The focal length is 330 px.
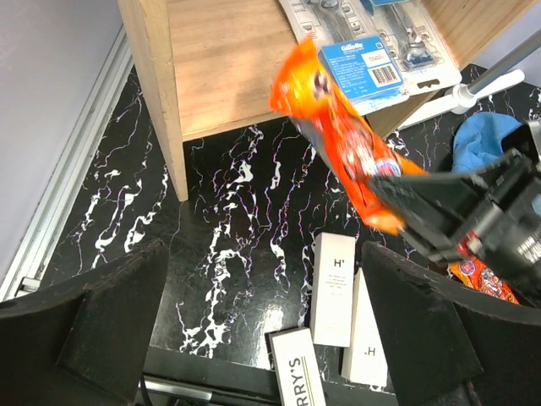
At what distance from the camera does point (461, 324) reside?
2.95 inches

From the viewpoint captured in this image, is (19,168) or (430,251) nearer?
(430,251)

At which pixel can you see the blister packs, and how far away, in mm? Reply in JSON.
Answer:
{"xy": [372, 59], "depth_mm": 371}

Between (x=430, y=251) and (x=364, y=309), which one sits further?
(x=364, y=309)

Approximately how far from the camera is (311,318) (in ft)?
1.619

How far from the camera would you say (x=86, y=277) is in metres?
0.097

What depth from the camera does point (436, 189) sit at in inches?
10.54

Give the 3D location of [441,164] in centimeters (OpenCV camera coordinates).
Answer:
(33.6, -8.2, 64.6)

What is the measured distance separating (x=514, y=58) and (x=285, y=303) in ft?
1.882

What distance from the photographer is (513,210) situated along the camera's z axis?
0.241 metres

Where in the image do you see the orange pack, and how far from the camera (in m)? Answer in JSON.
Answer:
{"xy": [338, 144], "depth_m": 0.268}

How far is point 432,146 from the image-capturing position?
0.654 metres

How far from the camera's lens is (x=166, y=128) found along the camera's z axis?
12.00 inches

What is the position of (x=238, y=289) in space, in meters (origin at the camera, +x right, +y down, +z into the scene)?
(-0.050, 0.128, 0.504)

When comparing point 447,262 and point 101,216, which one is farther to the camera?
point 101,216

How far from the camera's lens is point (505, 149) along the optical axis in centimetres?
31.6

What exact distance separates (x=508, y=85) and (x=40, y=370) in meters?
0.921

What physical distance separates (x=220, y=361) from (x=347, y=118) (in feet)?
1.262

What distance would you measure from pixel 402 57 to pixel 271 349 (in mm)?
430
